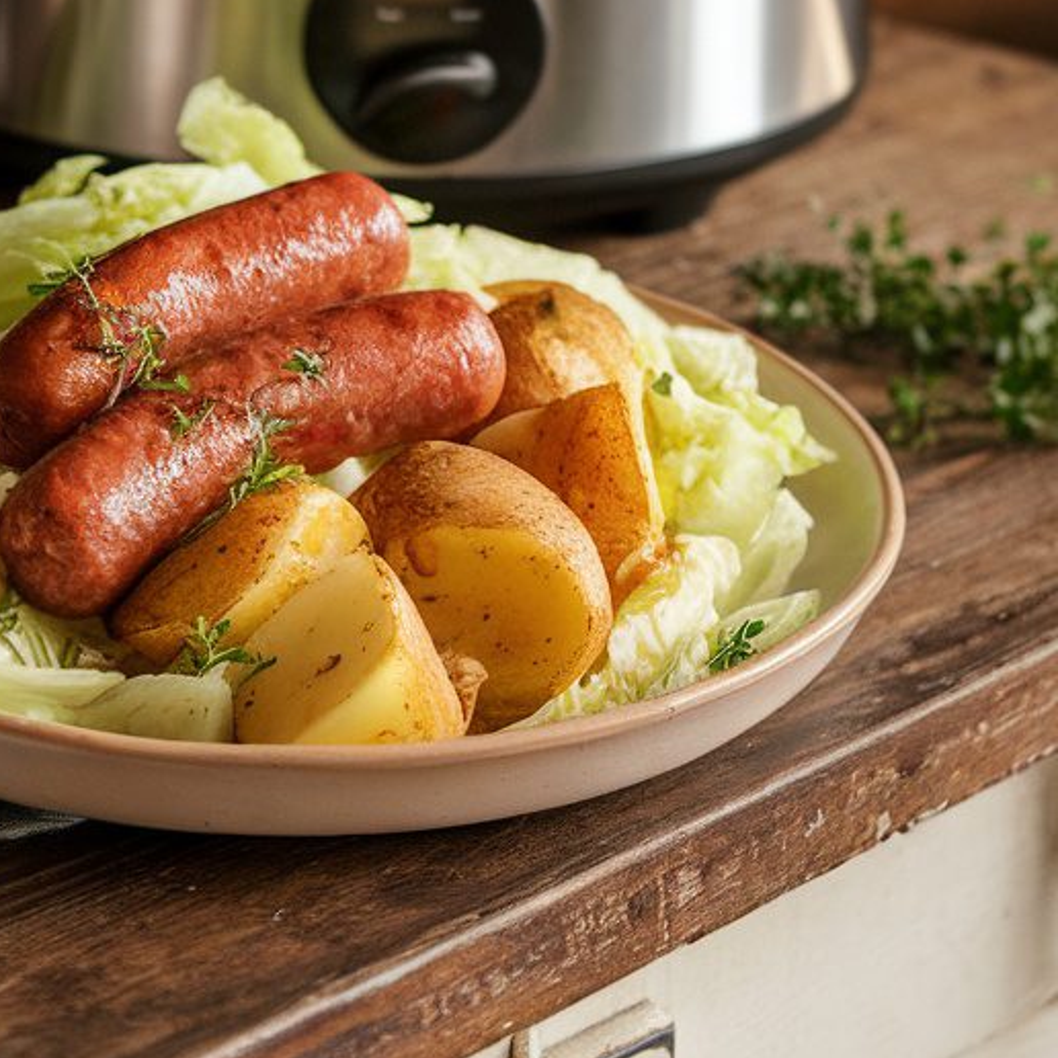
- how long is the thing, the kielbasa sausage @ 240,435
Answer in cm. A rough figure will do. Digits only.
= 12
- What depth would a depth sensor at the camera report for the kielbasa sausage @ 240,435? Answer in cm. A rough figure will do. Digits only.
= 101
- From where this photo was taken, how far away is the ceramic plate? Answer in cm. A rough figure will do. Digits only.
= 97
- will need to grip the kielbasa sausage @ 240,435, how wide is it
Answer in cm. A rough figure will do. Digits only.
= 3
